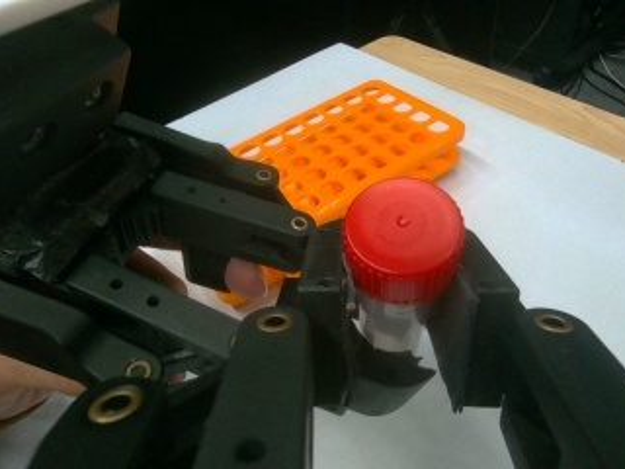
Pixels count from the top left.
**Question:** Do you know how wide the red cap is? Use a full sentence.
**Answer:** Width-wise, the red cap comes in at 2 cm.

